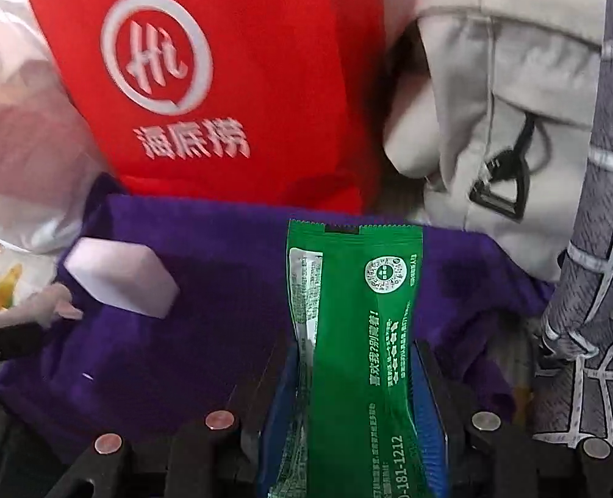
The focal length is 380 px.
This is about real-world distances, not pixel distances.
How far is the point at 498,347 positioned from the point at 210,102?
0.750ft

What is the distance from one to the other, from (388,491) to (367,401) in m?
0.03

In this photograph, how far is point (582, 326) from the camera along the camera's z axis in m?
0.14

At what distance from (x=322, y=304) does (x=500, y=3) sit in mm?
155

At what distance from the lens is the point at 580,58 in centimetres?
12.2

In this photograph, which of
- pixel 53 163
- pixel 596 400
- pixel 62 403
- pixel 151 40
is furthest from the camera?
pixel 53 163

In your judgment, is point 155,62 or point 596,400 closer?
point 596,400

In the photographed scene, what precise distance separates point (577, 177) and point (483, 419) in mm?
152

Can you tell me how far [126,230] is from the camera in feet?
1.01

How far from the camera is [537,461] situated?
5.9 centimetres

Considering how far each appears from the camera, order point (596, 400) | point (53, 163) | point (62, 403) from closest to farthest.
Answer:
point (596, 400) < point (62, 403) < point (53, 163)

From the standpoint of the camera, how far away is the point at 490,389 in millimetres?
153

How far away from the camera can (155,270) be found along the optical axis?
0.24 meters

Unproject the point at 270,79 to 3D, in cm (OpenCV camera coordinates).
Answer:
(-2.1, -9.1, 18.9)

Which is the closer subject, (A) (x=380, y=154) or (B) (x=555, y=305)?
(B) (x=555, y=305)

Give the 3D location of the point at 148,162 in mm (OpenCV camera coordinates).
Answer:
(-126, -68, 275)

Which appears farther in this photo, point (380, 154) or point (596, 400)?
point (380, 154)

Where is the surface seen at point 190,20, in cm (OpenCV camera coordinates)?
(-6.6, -12.2, 16.9)

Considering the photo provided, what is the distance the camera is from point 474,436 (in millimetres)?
66

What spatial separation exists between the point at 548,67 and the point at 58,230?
0.41 m

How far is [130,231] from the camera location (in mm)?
308

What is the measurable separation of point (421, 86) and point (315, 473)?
21.4 cm

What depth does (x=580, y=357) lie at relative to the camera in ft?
0.48
